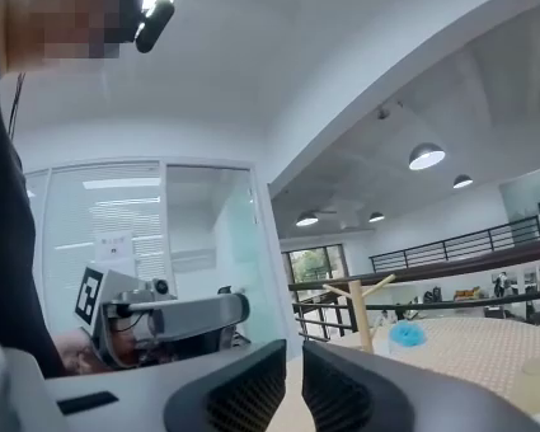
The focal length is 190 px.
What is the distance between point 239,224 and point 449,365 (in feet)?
6.905

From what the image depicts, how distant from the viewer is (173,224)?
1.904 metres

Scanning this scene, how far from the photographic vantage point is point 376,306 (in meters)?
1.096

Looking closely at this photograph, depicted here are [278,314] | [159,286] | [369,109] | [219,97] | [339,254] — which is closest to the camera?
[159,286]

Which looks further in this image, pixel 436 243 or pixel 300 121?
pixel 436 243

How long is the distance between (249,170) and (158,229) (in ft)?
3.752

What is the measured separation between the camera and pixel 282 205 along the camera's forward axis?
5380 millimetres

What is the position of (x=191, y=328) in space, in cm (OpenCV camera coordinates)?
(-6.5, 8.7, 13.3)

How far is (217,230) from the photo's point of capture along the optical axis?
2090 mm

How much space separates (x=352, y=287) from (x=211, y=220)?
194.8cm

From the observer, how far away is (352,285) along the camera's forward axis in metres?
0.307

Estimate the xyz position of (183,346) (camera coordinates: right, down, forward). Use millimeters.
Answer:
(-89, 123, 157)

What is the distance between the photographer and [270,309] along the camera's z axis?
1874 mm

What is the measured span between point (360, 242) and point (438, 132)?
4.963 meters

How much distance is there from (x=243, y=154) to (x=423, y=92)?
129.98 inches

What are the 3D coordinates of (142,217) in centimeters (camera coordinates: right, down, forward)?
(-110.0, -1.2, 155.5)

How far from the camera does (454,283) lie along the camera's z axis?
13.843 feet

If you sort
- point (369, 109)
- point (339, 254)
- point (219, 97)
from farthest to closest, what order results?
point (339, 254)
point (219, 97)
point (369, 109)

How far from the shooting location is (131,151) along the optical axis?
170.2 centimetres

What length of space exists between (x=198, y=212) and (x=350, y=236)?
6.427 metres

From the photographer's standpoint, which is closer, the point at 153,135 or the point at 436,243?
the point at 153,135

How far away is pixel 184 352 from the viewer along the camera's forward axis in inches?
6.19

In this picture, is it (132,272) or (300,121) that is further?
(300,121)
